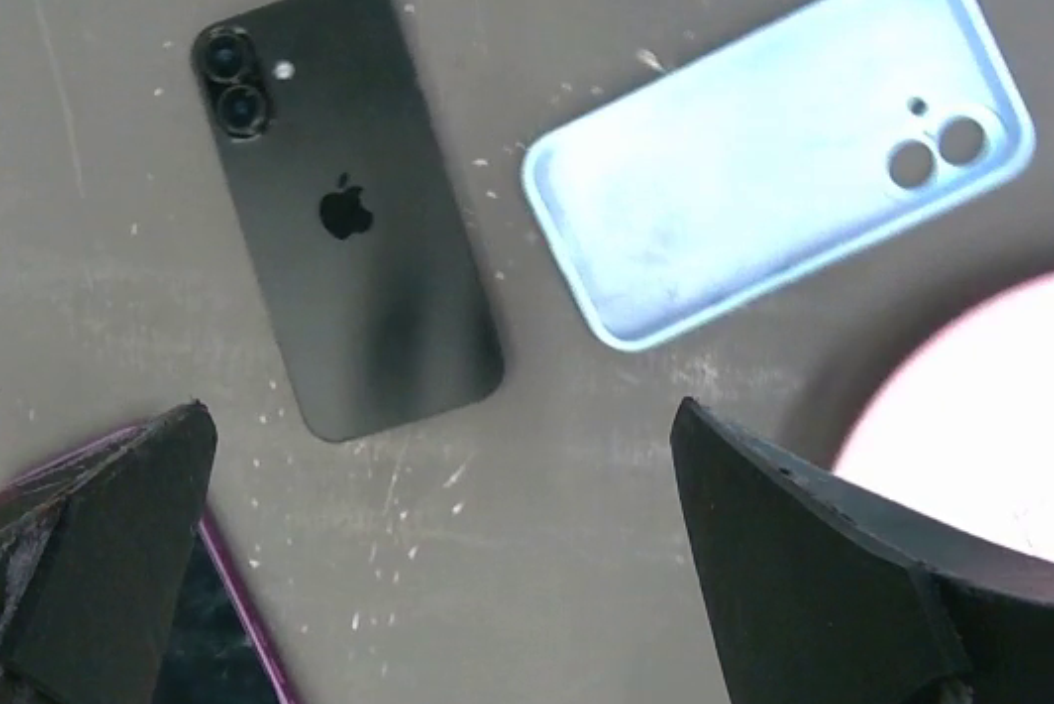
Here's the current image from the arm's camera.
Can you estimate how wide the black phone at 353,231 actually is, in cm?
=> The black phone at 353,231: about 7.1 cm.
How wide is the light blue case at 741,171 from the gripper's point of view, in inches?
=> Maybe 3.1 in.
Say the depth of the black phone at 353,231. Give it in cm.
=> The camera is 26.0 cm from the black phone at 353,231.
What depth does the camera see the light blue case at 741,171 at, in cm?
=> Depth: 25.6 cm.
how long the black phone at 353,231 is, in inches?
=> 5.8 in.
